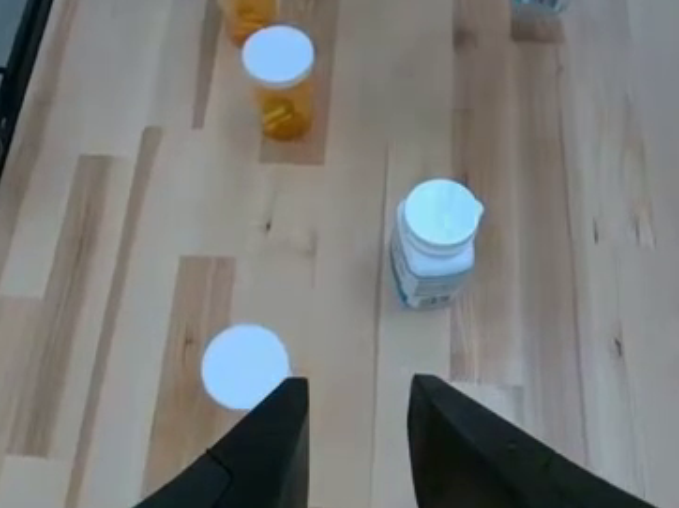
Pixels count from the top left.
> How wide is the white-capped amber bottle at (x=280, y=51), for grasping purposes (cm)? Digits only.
3.8
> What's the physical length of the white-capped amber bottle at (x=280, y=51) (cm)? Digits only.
7.5
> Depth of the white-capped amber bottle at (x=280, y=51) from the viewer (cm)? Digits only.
38.2
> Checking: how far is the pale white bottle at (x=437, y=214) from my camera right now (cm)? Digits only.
31.7
